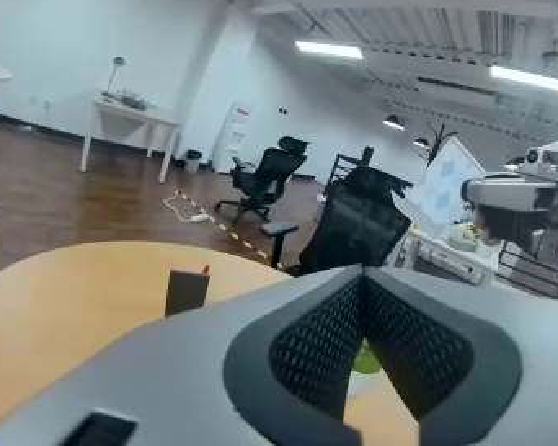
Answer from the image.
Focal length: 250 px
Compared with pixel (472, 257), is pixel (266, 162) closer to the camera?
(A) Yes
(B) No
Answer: B
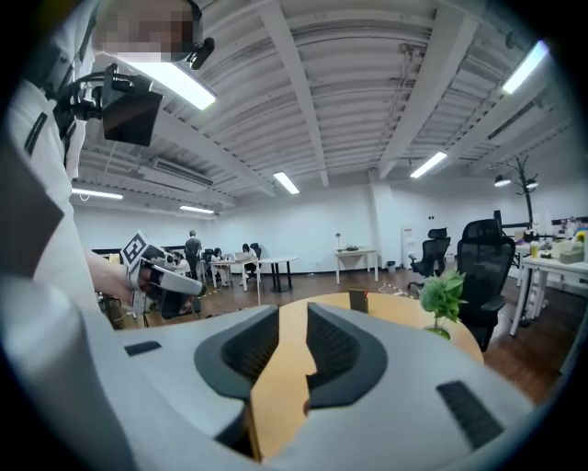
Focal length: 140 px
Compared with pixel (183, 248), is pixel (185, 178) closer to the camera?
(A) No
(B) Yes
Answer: B
